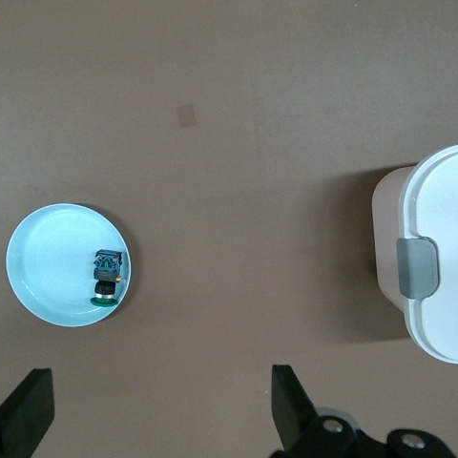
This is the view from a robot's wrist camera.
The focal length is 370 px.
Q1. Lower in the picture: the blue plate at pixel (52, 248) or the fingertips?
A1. The fingertips

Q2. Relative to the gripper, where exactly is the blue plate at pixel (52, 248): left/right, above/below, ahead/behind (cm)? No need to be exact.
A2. Left by 19cm, then up by 1cm, then forward by 39cm

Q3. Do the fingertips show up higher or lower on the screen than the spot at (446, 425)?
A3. Higher

